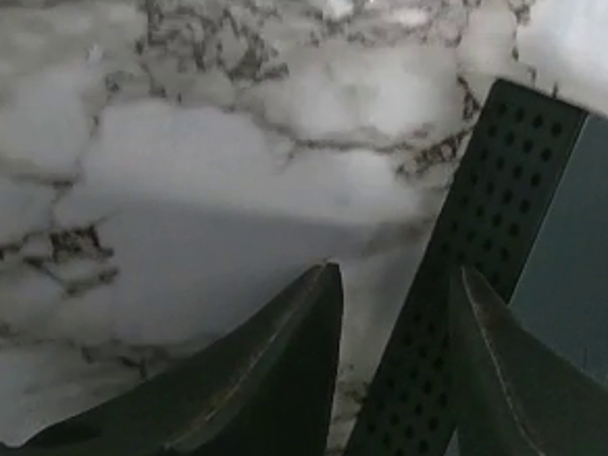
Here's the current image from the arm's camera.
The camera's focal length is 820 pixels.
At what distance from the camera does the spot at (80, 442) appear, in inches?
2.9 inches
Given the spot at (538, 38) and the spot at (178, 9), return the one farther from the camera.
the spot at (538, 38)
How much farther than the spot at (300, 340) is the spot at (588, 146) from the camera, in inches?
1.0 inches
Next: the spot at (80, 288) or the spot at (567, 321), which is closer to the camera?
the spot at (80, 288)
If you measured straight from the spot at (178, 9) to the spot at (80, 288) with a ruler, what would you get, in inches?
1.8 inches
